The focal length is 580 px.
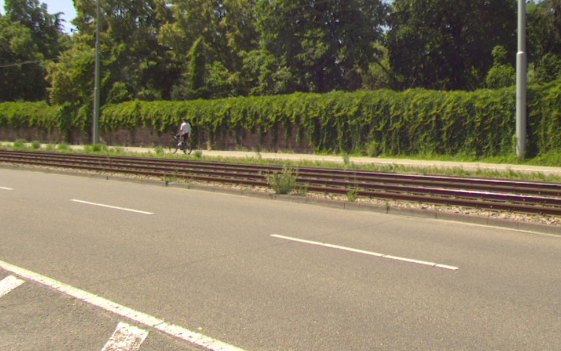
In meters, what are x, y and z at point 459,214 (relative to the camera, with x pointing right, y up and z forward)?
(3.12, -0.65, 9.92)

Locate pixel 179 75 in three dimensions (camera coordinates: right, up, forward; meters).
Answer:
(-7.98, 7.75, 46.33)

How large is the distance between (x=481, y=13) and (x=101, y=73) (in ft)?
90.8

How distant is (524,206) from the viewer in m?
11.6

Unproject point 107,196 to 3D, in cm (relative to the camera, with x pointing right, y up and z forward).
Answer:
(-381, -43, 1335)

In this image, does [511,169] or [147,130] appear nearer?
[511,169]

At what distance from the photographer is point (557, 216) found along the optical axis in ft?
31.8

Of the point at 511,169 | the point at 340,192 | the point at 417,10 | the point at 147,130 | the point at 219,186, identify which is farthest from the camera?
the point at 147,130

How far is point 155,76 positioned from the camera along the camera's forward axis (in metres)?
45.3

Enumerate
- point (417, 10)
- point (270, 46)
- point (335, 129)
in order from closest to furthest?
point (335, 129)
point (417, 10)
point (270, 46)

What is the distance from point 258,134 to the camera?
30.9 meters

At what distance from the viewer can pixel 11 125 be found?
53.9 m

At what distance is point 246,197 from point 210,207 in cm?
181

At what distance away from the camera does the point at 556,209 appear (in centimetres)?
1103

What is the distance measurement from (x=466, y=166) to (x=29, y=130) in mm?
42255

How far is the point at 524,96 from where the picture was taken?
20.1 m

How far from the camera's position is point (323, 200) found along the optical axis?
1167 cm

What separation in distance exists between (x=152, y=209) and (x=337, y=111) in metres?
16.8

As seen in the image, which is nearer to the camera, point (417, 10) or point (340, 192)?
point (340, 192)

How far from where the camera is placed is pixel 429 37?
1189 inches

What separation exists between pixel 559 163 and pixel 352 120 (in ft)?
32.1

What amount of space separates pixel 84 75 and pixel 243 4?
12.9m

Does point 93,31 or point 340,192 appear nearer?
point 340,192
